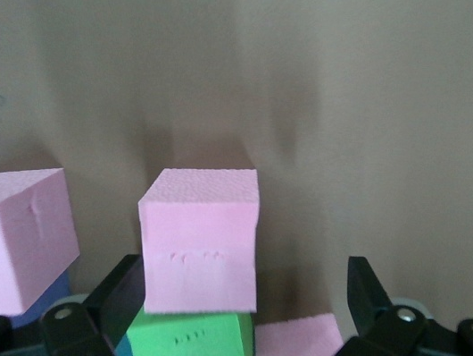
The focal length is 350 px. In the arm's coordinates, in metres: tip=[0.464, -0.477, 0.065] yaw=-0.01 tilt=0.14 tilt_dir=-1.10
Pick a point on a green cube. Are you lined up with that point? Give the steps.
Green cube: at (189, 337)
Going straight down, the gripper lands at: (246, 270)
Gap right in the image ≈ -0.030 m
Gap up in the image ≈ -0.033 m
Image right, in the arm's axes = (cos(yaw), sin(yaw)) = (cos(-0.01), sin(-0.01)) = (1.000, -0.010)
Image up, in the arm's axes = (-sin(yaw), cos(yaw)) = (0.010, 1.000)
Move = gap right * image right + gap up * image up = -0.030 * (1.000, -0.010) + (-0.033) * (0.010, 1.000) = (-0.030, -0.033) m
Goal = tip + move = (0.464, -0.477) + (-0.030, -0.033) = (0.434, -0.510) m
Distance to move = sqrt((-0.030)^2 + (-0.033)^2) = 0.045 m
Lined up (within 0.02 m)? 0.045 >= 0.02, so no
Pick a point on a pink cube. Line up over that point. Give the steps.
Pink cube: at (198, 250)
Going straight down, the gripper lands at: (246, 270)
Gap right in the image ≈ -0.023 m
Gap up in the image ≈ 0.013 m
Image right, in the arm's axes = (cos(yaw), sin(yaw)) = (cos(-0.01), sin(-0.01)) = (1.000, -0.010)
Image up, in the arm's axes = (-sin(yaw), cos(yaw)) = (0.010, 1.000)
Move = gap right * image right + gap up * image up = -0.023 * (1.000, -0.010) + 0.013 * (0.010, 1.000) = (-0.023, 0.013) m
Goal = tip + move = (0.464, -0.477) + (-0.023, 0.013) = (0.441, -0.464) m
Distance to move = sqrt((-0.023)^2 + 0.013^2) = 0.026 m
Lined up to begin with (within 0.02 m)? 0.026 >= 0.02, so no
